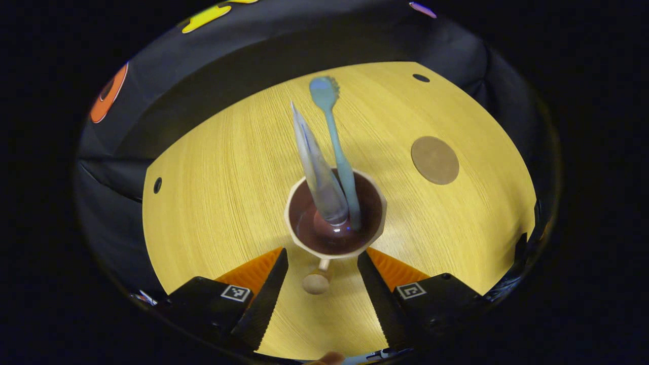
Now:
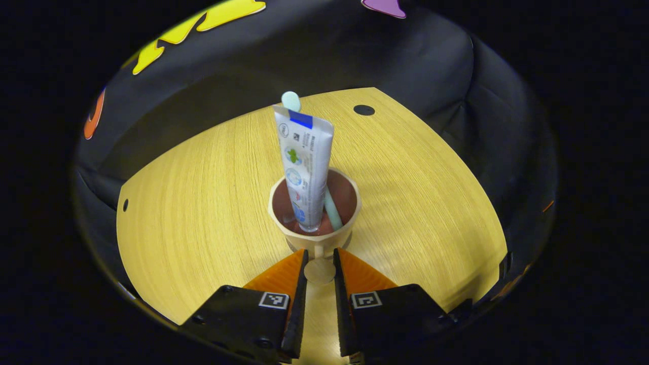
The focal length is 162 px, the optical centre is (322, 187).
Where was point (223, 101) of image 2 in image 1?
[281, 68]
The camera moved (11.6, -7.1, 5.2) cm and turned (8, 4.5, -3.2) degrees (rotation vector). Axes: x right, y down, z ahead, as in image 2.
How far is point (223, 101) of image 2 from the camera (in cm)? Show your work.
In image 1: (281, 68)
Lens distortion: too large to triangulate
Depth by eye ≈ 26.4 cm
